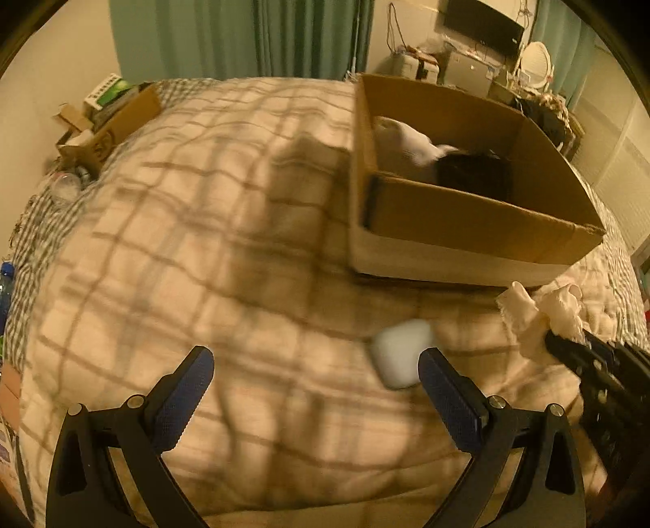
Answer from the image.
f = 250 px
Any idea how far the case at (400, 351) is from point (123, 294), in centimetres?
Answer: Looks like 20.5 centimetres.
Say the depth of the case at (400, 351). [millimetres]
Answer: It's roughly 168 millimetres from the lens.
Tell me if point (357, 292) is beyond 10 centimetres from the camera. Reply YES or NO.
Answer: YES
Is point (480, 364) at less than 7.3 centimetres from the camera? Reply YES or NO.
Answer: NO
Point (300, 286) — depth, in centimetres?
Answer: Maybe 19.3 centimetres.
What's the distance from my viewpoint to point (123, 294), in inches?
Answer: It's 5.5 inches away.
